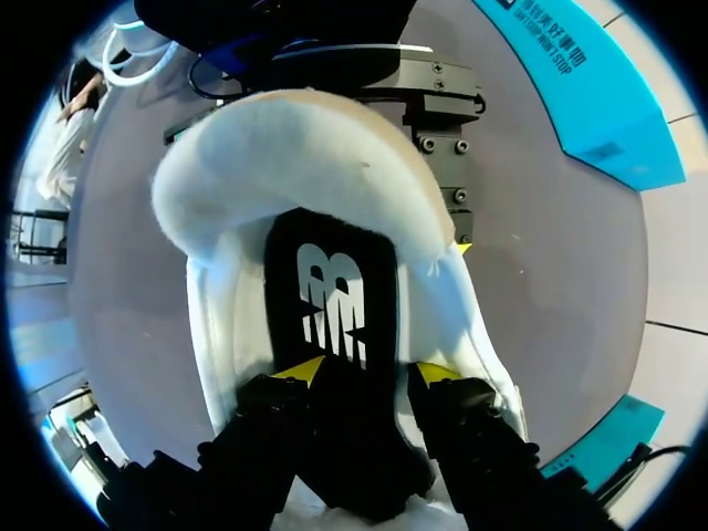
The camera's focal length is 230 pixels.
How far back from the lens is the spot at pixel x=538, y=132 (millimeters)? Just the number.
151
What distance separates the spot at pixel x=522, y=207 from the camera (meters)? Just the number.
0.149
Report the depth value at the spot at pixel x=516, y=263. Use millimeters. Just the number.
150
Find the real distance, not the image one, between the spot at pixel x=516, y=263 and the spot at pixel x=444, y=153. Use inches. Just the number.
4.6
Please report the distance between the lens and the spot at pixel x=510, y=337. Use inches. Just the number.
6.0
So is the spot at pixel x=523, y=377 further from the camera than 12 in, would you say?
no
